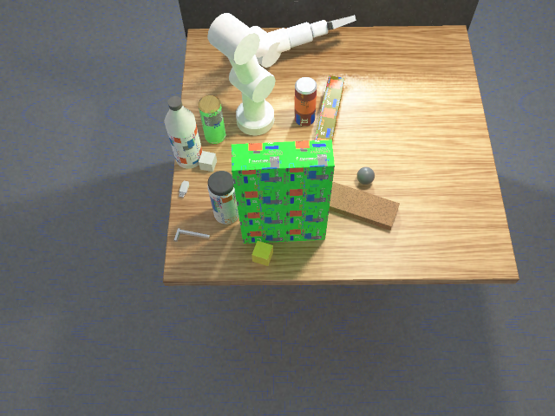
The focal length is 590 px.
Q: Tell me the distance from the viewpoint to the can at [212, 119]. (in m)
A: approximately 1.38 m
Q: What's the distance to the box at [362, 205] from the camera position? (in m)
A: approximately 1.36 m
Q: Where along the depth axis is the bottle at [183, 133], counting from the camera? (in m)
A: approximately 1.32 m
